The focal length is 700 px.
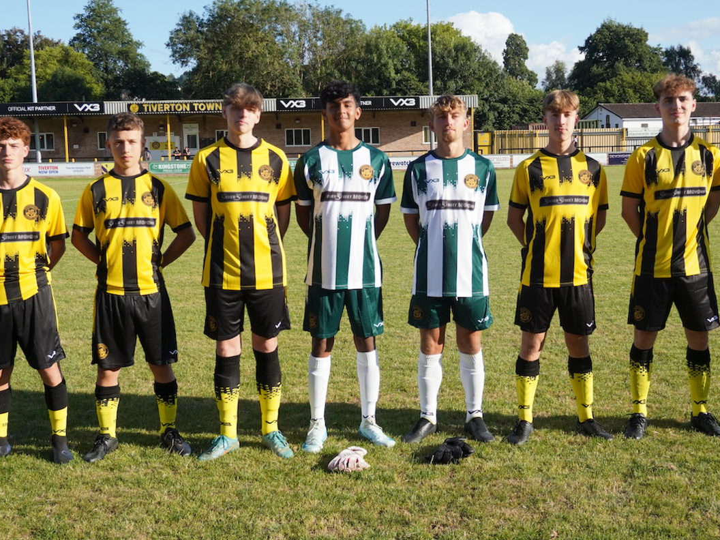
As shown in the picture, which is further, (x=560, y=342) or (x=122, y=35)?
(x=122, y=35)

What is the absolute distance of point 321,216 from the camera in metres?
4.16

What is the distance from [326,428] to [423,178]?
172 cm

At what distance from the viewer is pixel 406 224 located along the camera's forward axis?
4494mm

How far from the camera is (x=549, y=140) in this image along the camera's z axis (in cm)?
412

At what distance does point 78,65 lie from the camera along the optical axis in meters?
70.3

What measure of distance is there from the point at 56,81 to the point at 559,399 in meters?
67.2

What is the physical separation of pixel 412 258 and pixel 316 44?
52.2 metres

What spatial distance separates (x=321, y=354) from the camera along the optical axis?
4.30 meters

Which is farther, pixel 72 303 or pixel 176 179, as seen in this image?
pixel 176 179

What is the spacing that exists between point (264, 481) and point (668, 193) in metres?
2.82

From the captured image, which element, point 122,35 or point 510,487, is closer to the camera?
point 510,487

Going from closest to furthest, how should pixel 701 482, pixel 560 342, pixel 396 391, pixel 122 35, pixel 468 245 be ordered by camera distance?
pixel 701 482 → pixel 468 245 → pixel 396 391 → pixel 560 342 → pixel 122 35

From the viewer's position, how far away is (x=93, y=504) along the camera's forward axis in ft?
11.8

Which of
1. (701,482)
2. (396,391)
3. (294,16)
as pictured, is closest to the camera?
(701,482)

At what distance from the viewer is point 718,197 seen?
413 cm

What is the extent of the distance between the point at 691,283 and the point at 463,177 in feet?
4.84

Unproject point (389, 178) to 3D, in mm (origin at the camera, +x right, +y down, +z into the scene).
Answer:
(184, -563, 4270)

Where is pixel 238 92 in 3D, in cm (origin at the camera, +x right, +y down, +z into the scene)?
(-69, -102, 402)

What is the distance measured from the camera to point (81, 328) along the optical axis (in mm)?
7181

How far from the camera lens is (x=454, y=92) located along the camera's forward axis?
54360 millimetres

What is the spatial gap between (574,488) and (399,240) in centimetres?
933

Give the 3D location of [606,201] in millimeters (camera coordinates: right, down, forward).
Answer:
(1537, -428, 4265)
